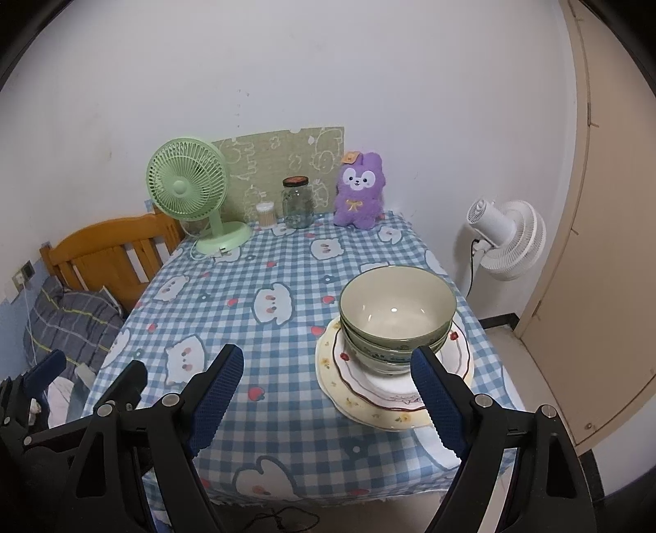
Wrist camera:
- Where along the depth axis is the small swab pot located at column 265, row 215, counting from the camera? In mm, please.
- ~697 mm
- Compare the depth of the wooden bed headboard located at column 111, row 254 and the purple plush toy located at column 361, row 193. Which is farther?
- The wooden bed headboard
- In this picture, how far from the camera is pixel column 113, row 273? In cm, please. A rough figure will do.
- ~80 cm
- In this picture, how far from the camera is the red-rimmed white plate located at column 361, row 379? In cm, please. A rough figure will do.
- ~28 cm
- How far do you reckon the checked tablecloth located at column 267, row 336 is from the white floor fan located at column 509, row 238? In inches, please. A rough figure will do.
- ~29 in
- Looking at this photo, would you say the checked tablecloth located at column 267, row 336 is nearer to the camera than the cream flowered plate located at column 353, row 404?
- No
